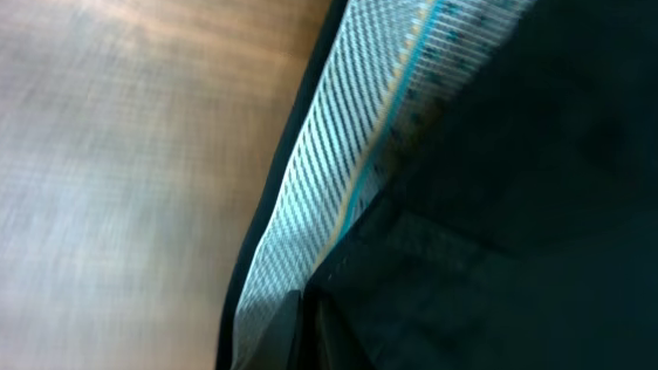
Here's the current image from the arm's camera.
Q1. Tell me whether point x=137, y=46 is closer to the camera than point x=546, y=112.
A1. yep

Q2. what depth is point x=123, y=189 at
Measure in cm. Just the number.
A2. 9.6

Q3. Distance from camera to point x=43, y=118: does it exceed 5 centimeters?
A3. yep

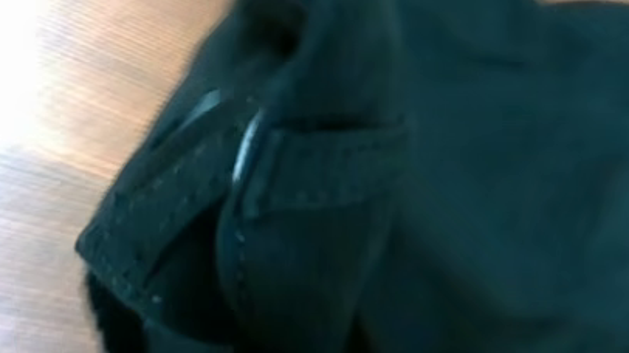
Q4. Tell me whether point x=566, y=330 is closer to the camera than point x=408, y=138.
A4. nope

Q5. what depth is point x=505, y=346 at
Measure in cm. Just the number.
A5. 31.8

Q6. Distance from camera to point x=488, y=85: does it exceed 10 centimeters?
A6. yep

